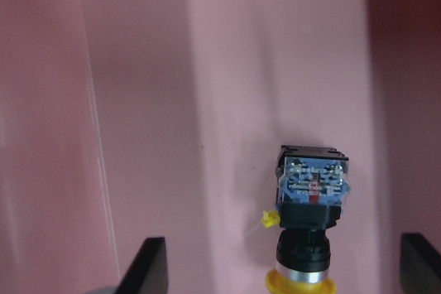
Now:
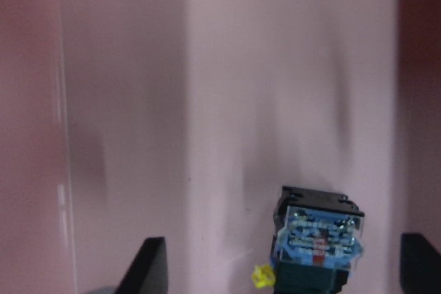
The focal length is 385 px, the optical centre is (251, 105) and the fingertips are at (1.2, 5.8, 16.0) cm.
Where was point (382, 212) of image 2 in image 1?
[367, 161]
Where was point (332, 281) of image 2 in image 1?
[326, 215]
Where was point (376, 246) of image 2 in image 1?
[365, 189]
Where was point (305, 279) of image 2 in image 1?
[304, 216]
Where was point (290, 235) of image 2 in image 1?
[289, 180]
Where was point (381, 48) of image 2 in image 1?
[354, 22]
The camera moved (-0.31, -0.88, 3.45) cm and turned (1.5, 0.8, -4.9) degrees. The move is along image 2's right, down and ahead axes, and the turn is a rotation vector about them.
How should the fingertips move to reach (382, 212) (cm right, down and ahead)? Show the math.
In image 1: (367, 161)
Lens distortion: small
Corrected for the turn = (367, 161) rotated by (-1.5, -0.8, 4.9) degrees = (356, 181)
Disparity in y = 181 - 212 = -31 px
Pixels from centre = 181 - 105 = 76 px
Depth = (focal length × move down - pixels from centre × move ahead) / disparity = (385 × (-0.88) - 76 × 3.45) / (-31) = (-338.8 - 262.2) / (-31) = -601 / (-31) = 19.4 cm
Right of the camera = (x - centre x) × depth / focal length = (382 - 251) × 19.4 / 385 = 6.6 cm
Down from the camera = (y - centre y) × depth / focal length = (212 - 105) × 19.4 / 385 = 5.4 cm
From the fingertips = (right, down, depth) - fingertips = (6.6, 5.4, 19.4) - (1.2, 5.8, 16.0) = (5.4, -0.4, 3.4) cm
Would closing now pinch that exact spot? no
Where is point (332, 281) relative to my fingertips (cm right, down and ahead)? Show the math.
In image 1: (326, 215)
Lens distortion: small
Corrected for the turn = (326, 215) rotated by (-1.5, -0.8, 4.9) degrees = (311, 232)
Disparity in y = 232 - 281 = -49 px
Pixels from centre = 232 - 105 = 127 px
Depth = (focal length × move down - pixels from centre × move ahead) / disparity = (385 × (-0.88) - 127 × 3.45) / (-49) = (-338.8 - 438.15) / (-49) = -776.95 / (-49) = 15.9 cm
Right of the camera = (x - centre x) × depth / focal length = (332 - 251) × 15.9 / 385 = 3.3 cm
Down from the camera = (y - centre y) × depth / focal length = (281 - 105) × 15.9 / 385 = 7.3 cm
From the fingertips = (right, down, depth) - fingertips = (3.3, 7.3, 15.9) - (1.2, 5.8, 16.0) = (2.1, 1.5, -0.1) cm
Would closing now pinch that exact spot? maybe
